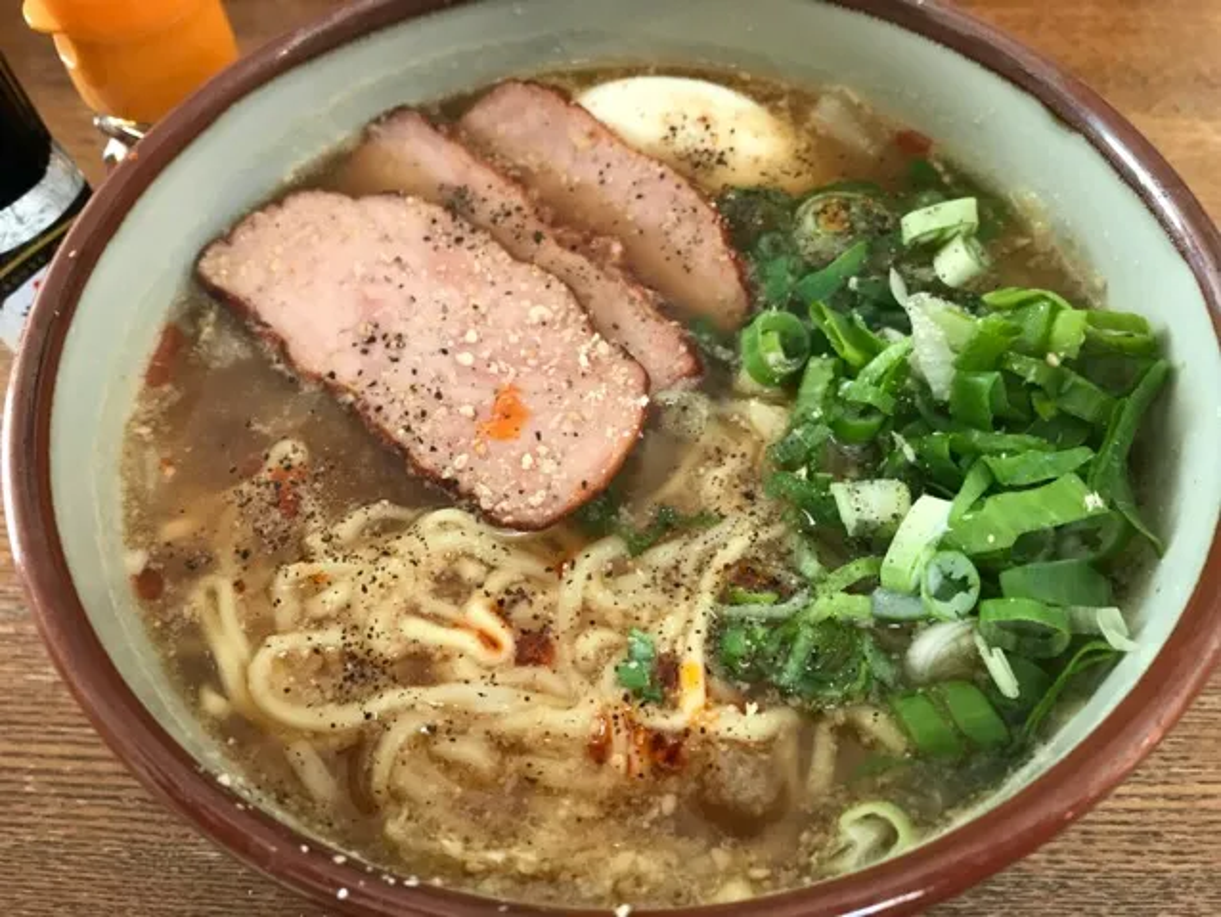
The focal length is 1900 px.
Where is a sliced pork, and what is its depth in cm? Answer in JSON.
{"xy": [439, 345], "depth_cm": 33.5}
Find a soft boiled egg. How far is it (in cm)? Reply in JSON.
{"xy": [697, 129], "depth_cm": 36.2}
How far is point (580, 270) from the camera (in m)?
0.345
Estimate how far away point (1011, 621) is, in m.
0.293
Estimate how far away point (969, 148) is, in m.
0.352
